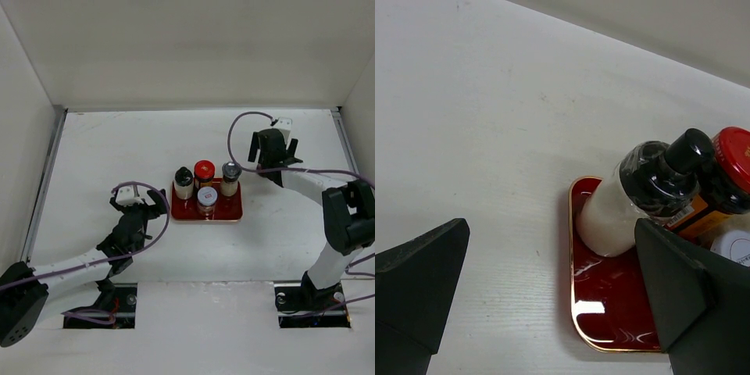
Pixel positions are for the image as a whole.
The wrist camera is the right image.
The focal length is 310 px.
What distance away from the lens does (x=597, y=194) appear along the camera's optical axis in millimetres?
271

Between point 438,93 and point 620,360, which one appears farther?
point 438,93

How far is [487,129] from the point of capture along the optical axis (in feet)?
1.093

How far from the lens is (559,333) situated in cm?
24.8

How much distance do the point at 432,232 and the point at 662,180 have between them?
157 millimetres

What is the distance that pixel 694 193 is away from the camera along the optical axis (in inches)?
8.87

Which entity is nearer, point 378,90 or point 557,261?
point 557,261

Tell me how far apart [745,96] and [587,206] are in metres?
0.532

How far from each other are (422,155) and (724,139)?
0.865ft

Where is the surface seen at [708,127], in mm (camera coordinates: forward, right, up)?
(504, 241, 99)

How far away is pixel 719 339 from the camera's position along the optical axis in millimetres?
70

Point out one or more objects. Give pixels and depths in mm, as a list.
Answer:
- black-capped jar (616, 211): 247 mm

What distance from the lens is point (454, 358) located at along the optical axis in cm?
21.3

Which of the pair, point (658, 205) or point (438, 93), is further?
point (438, 93)

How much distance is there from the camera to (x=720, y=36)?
23.05 inches

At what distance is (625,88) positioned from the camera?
0.475 m

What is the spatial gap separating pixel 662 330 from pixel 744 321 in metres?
0.057

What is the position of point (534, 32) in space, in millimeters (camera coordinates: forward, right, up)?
(467, -44, 237)
